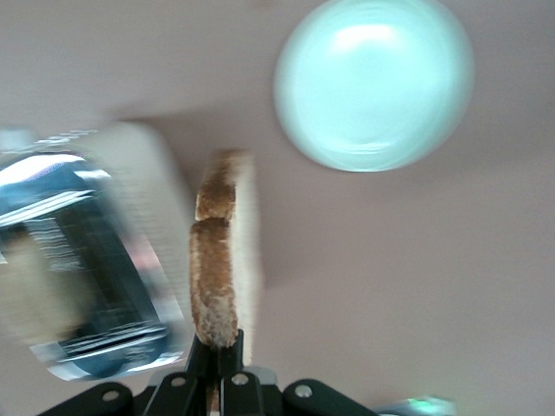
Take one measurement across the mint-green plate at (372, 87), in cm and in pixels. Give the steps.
True size: about 23.0 cm
Opposite edges: (275, 80), (471, 80)
Size in pixels = 471 - 275 = 196 px
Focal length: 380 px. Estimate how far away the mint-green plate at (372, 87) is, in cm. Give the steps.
Depth = focal length * true size / size in pixels = 380 * 23.0 / 196 = 44.6 cm
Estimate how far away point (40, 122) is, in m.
0.496
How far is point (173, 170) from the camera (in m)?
0.506
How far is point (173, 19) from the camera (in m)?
0.443
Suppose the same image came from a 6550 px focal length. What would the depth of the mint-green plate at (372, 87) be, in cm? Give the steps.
Depth = focal length * true size / size in pixels = 6550 * 23.0 / 196 = 768.6 cm
